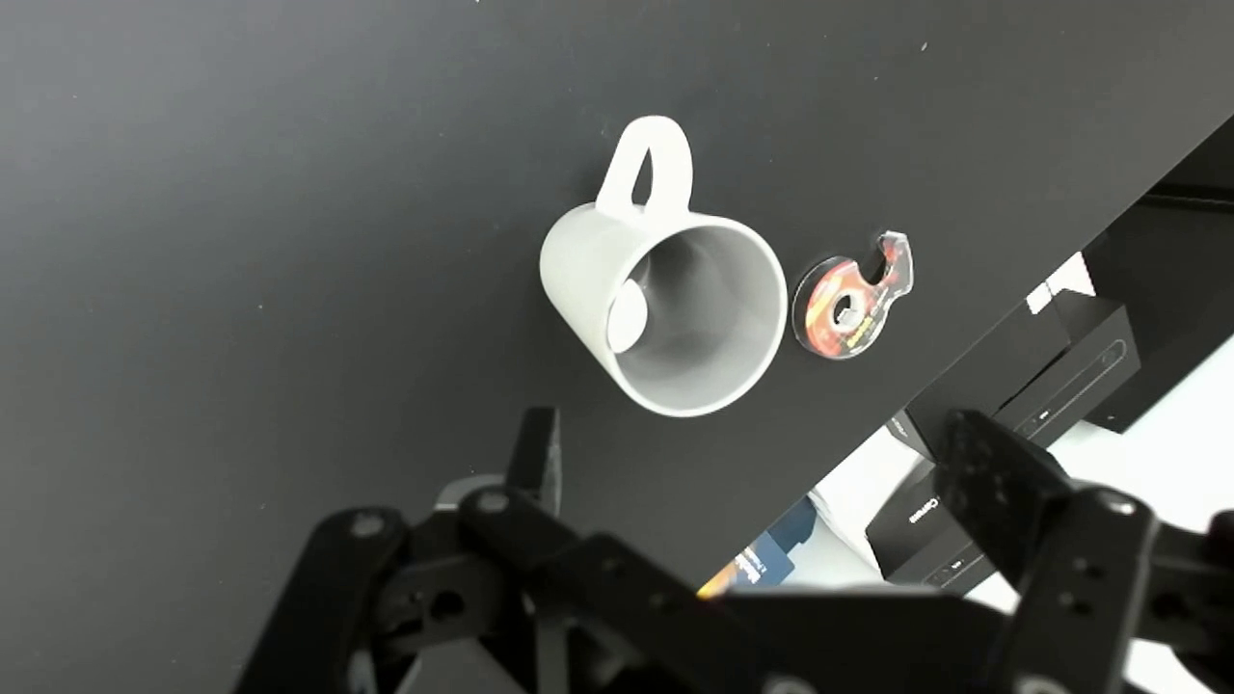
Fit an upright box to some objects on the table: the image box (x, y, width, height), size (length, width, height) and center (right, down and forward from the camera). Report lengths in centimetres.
white mug: [540, 117, 248, 300], [11.1, 8.4, 12.9], [1.7, -4.1, 34.6] cm

